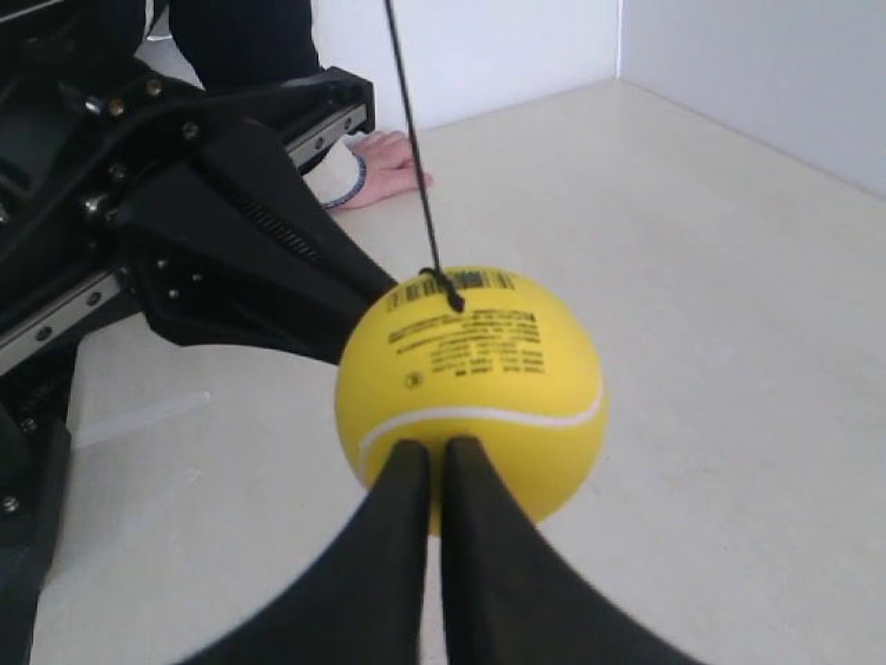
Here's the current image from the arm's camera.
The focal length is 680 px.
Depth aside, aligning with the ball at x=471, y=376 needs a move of 6 millimeters to the right and 20 millimeters up.
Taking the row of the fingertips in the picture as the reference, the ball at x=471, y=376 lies above it.
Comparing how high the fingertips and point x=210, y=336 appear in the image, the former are lower.
